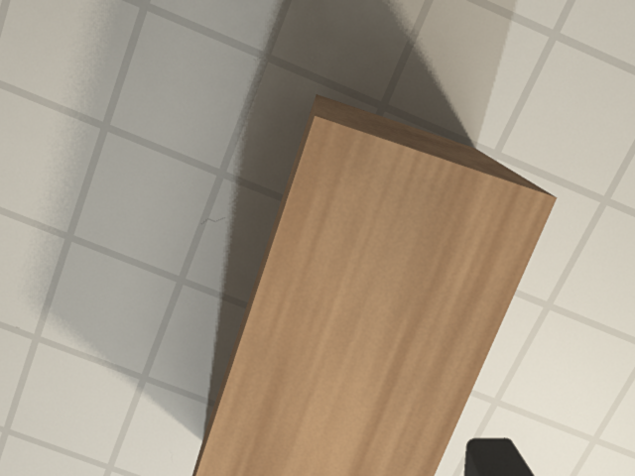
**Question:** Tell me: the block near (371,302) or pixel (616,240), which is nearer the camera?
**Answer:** block near (371,302)

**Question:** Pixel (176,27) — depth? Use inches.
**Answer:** 7.9

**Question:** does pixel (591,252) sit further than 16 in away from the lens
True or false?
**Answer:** False.

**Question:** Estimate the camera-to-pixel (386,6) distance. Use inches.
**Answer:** 7.9

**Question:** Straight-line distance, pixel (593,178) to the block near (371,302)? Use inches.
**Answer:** 4.2

